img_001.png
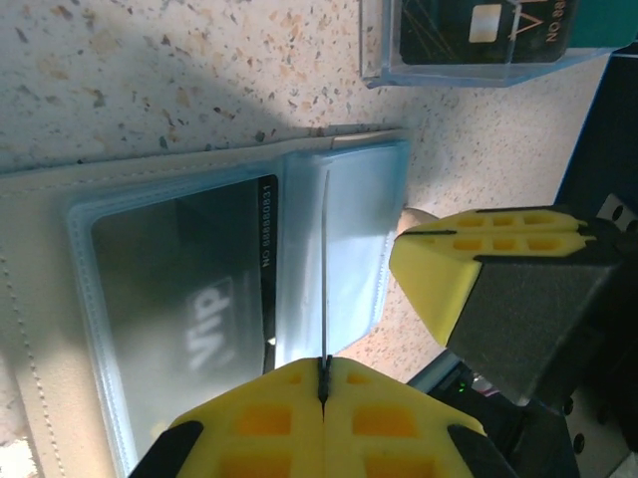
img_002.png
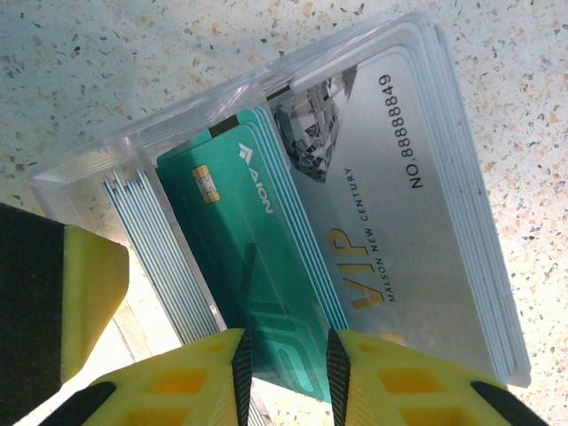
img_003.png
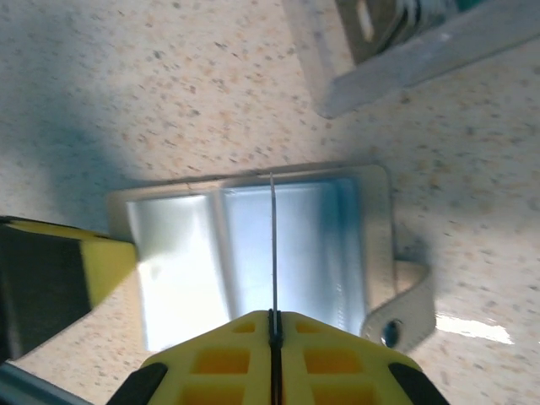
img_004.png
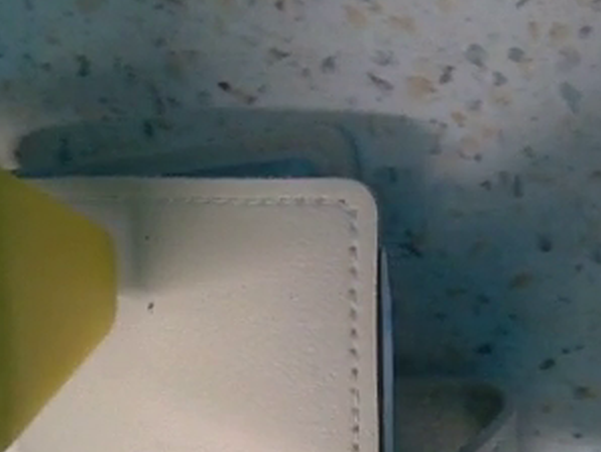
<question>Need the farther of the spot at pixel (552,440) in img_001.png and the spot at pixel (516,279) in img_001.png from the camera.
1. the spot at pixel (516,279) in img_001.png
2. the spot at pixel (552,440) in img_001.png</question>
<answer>2</answer>
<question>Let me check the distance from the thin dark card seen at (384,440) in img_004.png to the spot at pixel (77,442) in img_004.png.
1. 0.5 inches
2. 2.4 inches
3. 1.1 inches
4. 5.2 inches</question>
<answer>2</answer>
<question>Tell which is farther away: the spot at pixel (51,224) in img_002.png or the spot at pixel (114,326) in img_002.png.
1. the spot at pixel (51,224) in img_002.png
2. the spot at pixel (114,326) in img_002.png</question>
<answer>2</answer>
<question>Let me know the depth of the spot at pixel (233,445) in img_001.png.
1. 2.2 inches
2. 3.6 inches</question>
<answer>1</answer>
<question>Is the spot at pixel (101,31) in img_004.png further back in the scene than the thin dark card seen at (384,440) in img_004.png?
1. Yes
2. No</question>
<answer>1</answer>
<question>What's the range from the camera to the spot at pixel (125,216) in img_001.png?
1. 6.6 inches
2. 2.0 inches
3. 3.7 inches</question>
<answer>3</answer>
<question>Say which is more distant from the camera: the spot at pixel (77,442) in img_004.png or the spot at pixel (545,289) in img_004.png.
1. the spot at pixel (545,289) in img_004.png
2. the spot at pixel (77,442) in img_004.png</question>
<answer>2</answer>
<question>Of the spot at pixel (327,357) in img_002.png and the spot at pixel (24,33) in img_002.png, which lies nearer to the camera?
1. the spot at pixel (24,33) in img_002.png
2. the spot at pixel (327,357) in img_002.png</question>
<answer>2</answer>
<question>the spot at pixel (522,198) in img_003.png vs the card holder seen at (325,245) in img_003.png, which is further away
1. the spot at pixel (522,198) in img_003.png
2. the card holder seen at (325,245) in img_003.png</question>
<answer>2</answer>
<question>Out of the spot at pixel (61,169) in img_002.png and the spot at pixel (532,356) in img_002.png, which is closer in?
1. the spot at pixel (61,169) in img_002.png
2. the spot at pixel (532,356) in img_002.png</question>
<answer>1</answer>
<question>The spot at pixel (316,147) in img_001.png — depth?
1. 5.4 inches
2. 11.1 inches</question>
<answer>1</answer>
